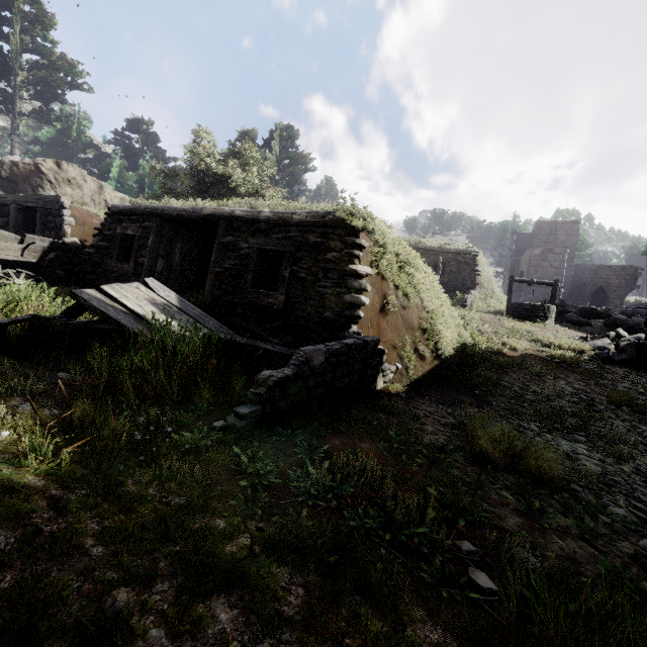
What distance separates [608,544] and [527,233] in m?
47.3

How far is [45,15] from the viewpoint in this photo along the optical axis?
87.0 feet

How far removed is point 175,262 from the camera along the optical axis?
8891 mm

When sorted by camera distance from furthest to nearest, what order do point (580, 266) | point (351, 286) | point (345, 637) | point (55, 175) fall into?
point (580, 266) → point (55, 175) → point (351, 286) → point (345, 637)

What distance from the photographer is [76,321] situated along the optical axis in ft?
13.6

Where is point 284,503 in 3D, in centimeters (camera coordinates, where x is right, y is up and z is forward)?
(-28, -128, 230)

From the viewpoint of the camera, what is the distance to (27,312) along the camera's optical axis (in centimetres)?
495

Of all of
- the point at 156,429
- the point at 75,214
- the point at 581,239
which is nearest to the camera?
the point at 156,429

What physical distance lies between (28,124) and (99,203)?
37441mm

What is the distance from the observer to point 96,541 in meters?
1.59

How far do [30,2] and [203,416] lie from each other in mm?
41346

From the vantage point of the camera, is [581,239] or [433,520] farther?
[581,239]

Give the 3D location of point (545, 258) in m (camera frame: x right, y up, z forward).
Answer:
(20.42, 6.00, 29.77)

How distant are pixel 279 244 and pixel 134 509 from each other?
17.7 feet

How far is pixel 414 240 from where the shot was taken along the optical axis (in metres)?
19.5

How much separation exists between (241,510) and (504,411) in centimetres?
518

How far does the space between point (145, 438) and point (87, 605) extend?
135 centimetres

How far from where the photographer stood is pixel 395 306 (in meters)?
6.63

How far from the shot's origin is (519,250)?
41.7m

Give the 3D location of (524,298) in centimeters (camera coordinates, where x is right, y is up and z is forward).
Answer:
(1925, 238, 3103)

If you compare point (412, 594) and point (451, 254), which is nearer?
point (412, 594)

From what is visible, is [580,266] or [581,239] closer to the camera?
[580,266]

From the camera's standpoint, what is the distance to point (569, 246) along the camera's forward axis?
115 ft
